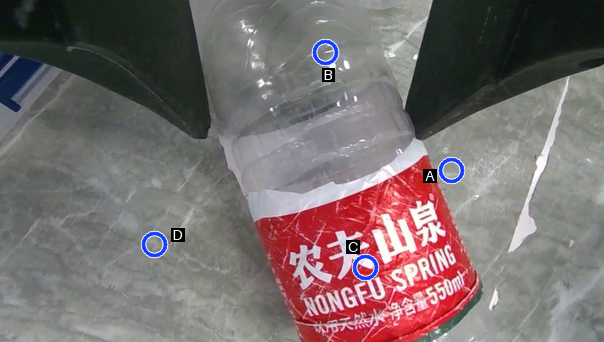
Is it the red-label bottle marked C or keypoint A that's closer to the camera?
the red-label bottle marked C
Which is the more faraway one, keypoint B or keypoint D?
keypoint D
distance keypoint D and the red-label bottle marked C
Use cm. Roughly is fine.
9 cm
